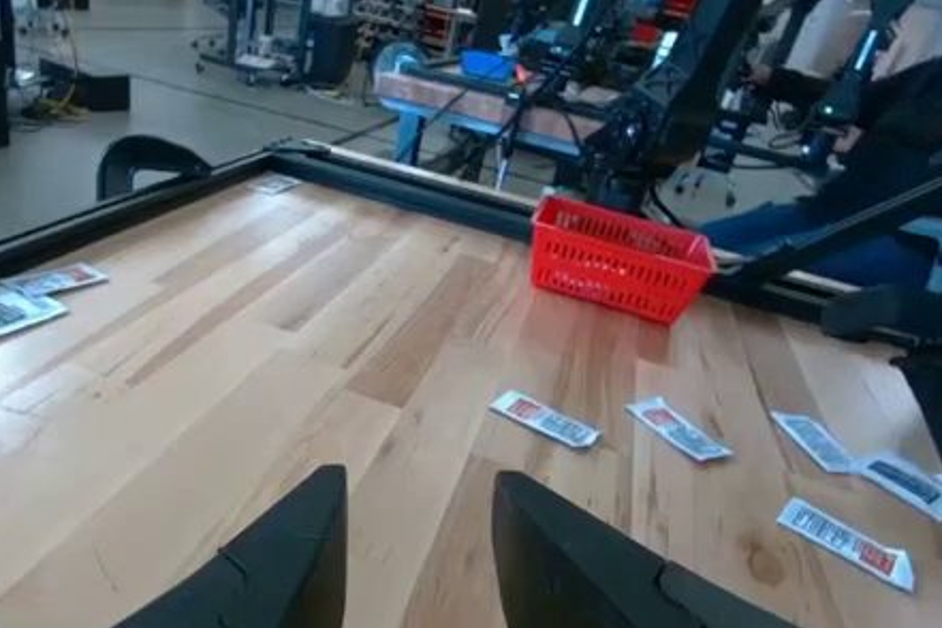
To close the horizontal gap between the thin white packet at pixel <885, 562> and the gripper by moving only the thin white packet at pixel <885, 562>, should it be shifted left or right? left
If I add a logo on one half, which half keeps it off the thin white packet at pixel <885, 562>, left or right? left
